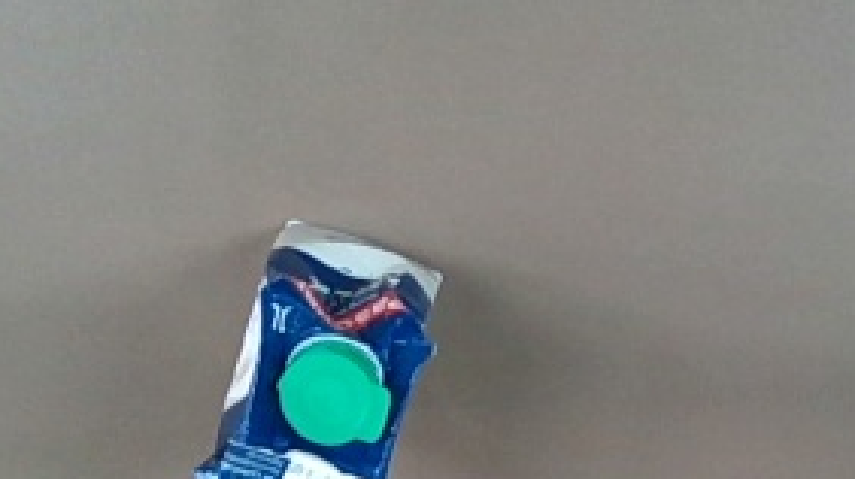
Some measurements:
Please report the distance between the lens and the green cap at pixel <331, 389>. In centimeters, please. 36.3 centimeters.
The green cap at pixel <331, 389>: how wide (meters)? 0.034 meters.
